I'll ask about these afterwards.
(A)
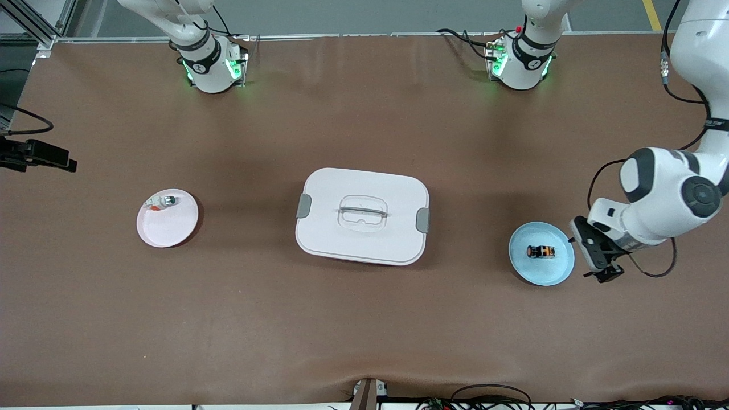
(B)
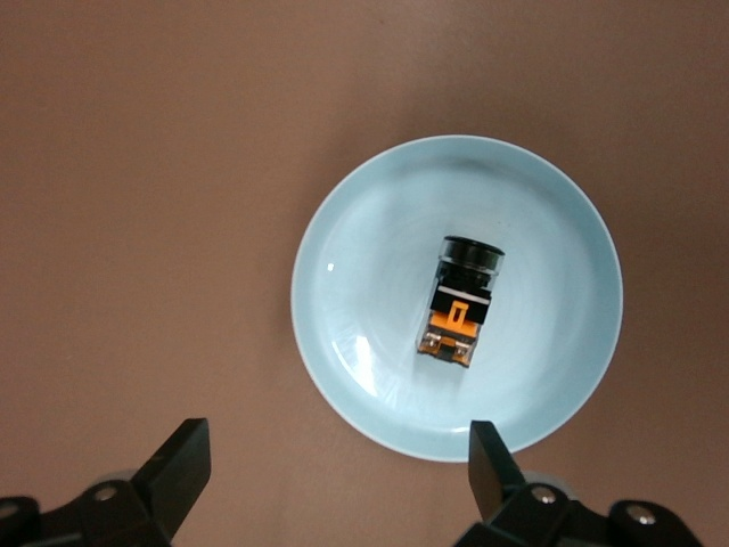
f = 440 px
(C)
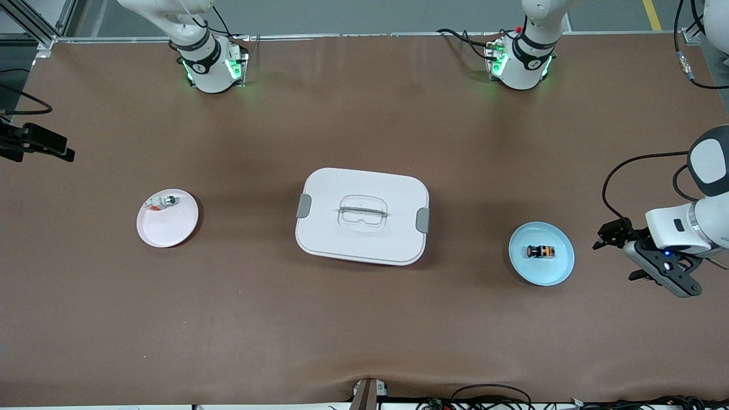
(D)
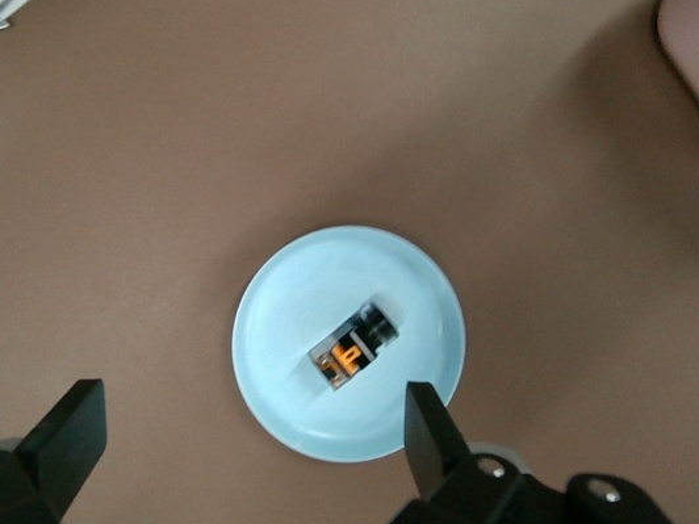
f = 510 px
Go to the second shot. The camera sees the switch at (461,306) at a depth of 9.1 inches.
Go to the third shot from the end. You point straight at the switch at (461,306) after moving 2.3 inches right and 1.6 inches up.
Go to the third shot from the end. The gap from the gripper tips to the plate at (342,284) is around 4.7 inches.
